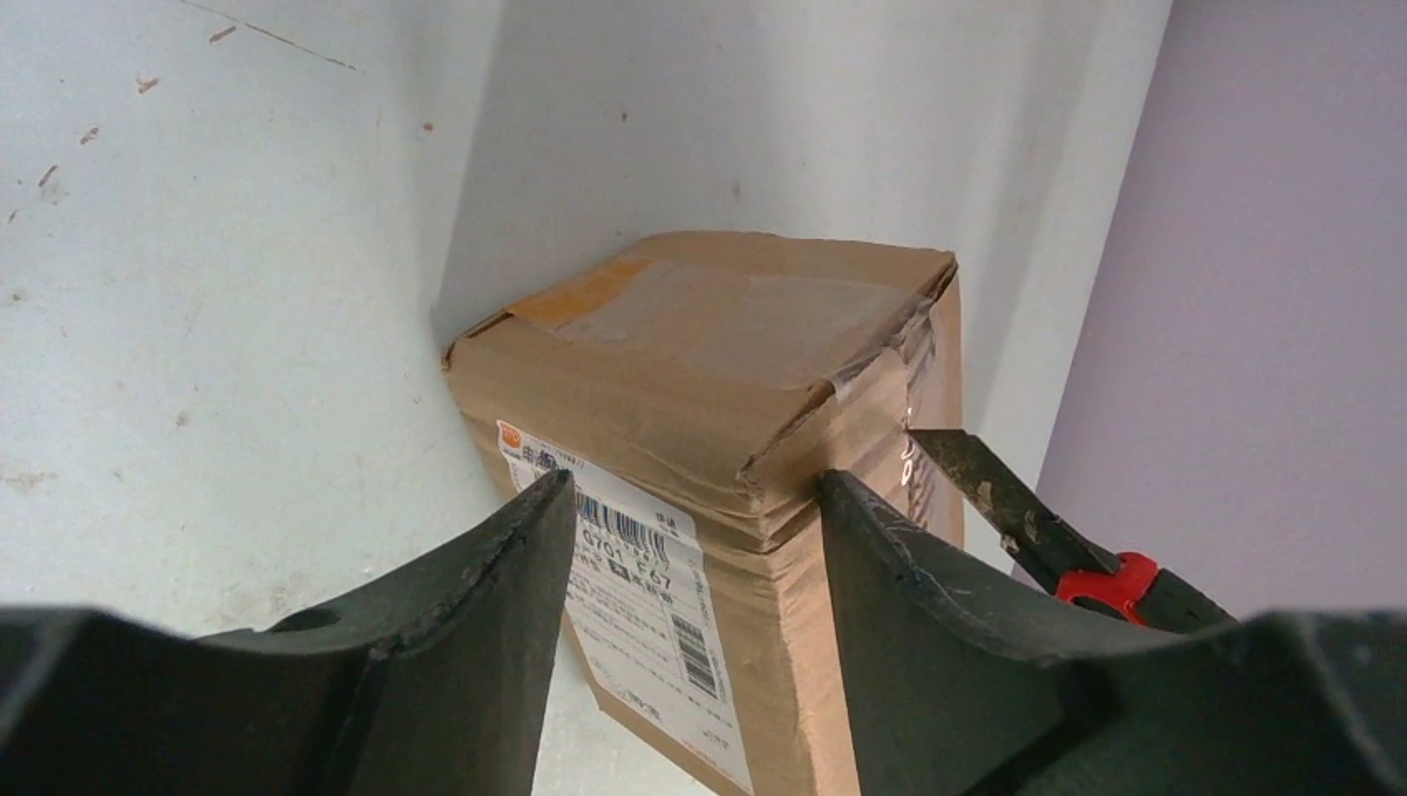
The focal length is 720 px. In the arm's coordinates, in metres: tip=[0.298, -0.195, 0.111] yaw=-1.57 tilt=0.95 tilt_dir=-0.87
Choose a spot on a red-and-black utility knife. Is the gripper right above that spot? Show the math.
Red-and-black utility knife: at (1110, 584)
Spot straight below the gripper: (697, 484)
Error right in the picture: about 0.049 m
Error up in the picture: about -0.017 m
Picture right, in the arm's axes = (cos(yaw), sin(yaw)) = (cos(-1.57), sin(-1.57)) = (0.001, -1.000)
Picture up, in the arm's axes = (-sin(yaw), cos(yaw)) = (1.000, 0.001)
Move = error right * picture right + error up * picture up = 0.049 * (0.001, -1.000) + (-0.017) * (1.000, 0.001) = (-0.017, -0.049) m
New position = tip + move = (0.298, -0.195) + (-0.017, -0.049) = (0.281, -0.244) m
Length of the move = sqrt((-0.017)^2 + (-0.049)^2) = 0.052 m
Lined up (within 0.02 m)? 0.052 >= 0.02, so no
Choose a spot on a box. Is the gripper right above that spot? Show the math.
Box: at (730, 365)
Spot straight below the gripper: (697, 484)
Error right in the picture: about 0.021 m
Error up in the picture: about 0.020 m
Picture right, in the arm's axes = (cos(yaw), sin(yaw)) = (cos(-1.57), sin(-1.57)) = (0.001, -1.000)
Picture up, in the arm's axes = (-sin(yaw), cos(yaw)) = (1.000, 0.001)
Move = error right * picture right + error up * picture up = 0.021 * (0.001, -1.000) + 0.020 * (1.000, 0.001) = (0.020, -0.021) m
New position = tip + move = (0.298, -0.195) + (0.020, -0.021) = (0.318, -0.216) m
Length of the move = sqrt(0.020^2 + (-0.021)^2) = 0.029 m
Lined up (within 0.02 m)? 0.029 >= 0.02, so no
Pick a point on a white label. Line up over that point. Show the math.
White label: at (637, 589)
Spot straight below the gripper: (697, 484)
Error right in the picture: about 0.010 m (as if seen from straight overhead; perspective puts the point's pixel left of the landing spot)
Error up in the picture: about -0.045 m
Picture right, in the arm's axes = (cos(yaw), sin(yaw)) = (cos(-1.57), sin(-1.57)) = (0.001, -1.000)
Picture up, in the arm's axes = (-sin(yaw), cos(yaw)) = (1.000, 0.001)
Move = error right * picture right + error up * picture up = 0.010 * (0.001, -1.000) + (-0.045) * (1.000, 0.001) = (-0.045, -0.010) m
New position = tip + move = (0.298, -0.195) + (-0.045, -0.010) = (0.253, -0.205) m
Length of the move = sqrt((-0.045)^2 + (-0.010)^2) = 0.046 m
Lined up before the move (within 0.02 m)? 0.046 >= 0.02, so no
